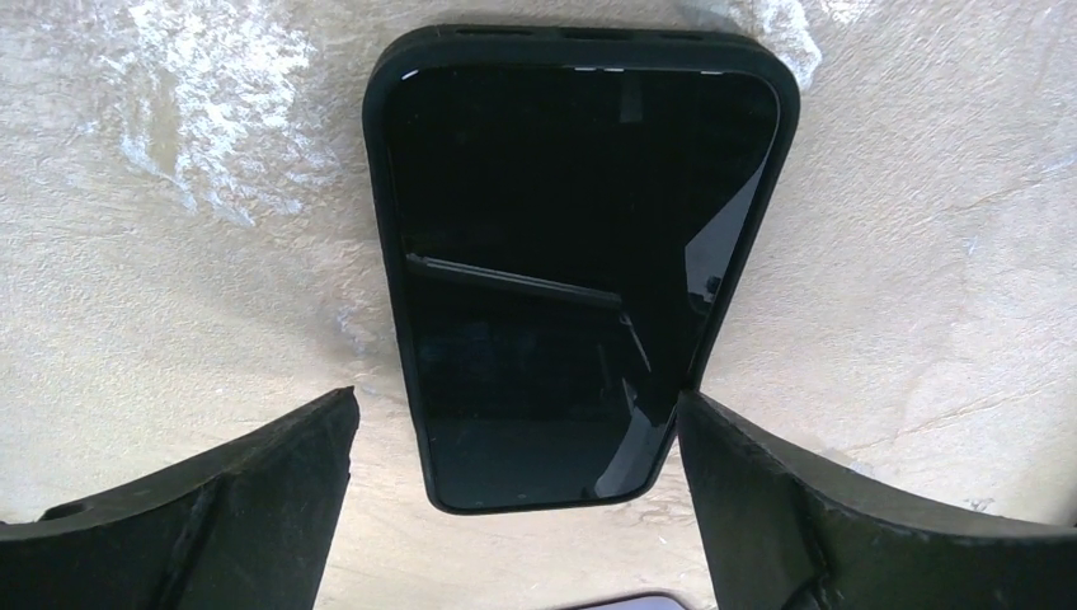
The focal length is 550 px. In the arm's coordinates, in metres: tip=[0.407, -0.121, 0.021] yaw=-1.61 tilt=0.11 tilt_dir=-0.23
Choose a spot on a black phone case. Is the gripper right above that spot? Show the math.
Black phone case: at (438, 45)
Going straight down, the gripper lands at: (517, 399)
Offset right in the picture ≈ -0.011 m
Offset up in the picture ≈ 0.091 m
Picture right, in the arm's axes = (cos(yaw), sin(yaw)) = (cos(-1.61), sin(-1.61)) = (-0.039, -0.999)
Picture up, in the arm's axes = (-sin(yaw), cos(yaw)) = (0.999, -0.039)
Move = offset right × picture right + offset up × picture up = -0.011 × (-0.039, -0.999) + 0.091 × (0.999, -0.039) = (0.091, 0.007) m
New position = tip + move = (0.407, -0.121) + (0.091, 0.007) = (0.498, -0.114) m
Length of the move = √(0.091² + 0.007²) = 0.091 m
Lined up (within 0.02 m)? 0.091 ≥ 0.02, so no
